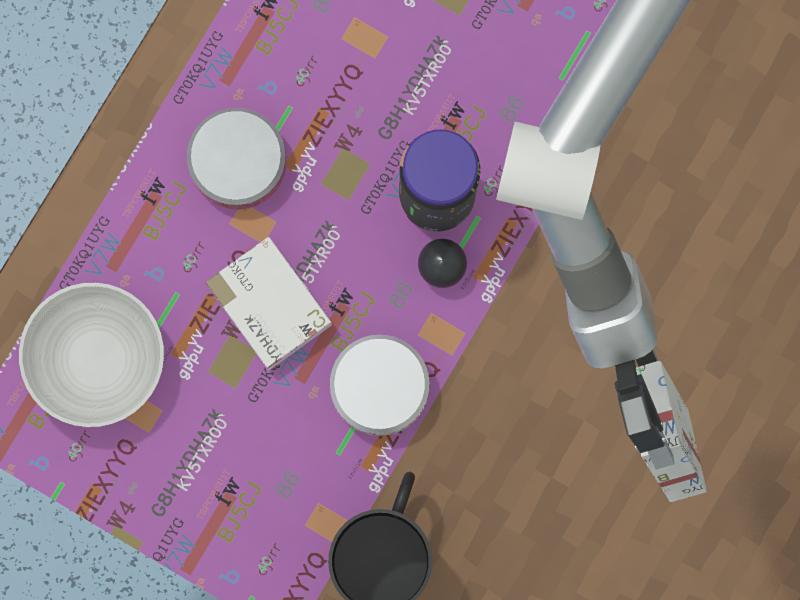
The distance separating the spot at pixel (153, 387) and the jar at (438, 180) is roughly 1 foot.
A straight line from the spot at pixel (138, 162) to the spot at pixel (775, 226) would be 2 feet long.
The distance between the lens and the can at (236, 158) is 7 feet.
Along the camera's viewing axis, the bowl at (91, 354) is 7 feet out.
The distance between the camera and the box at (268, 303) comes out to 7 feet.
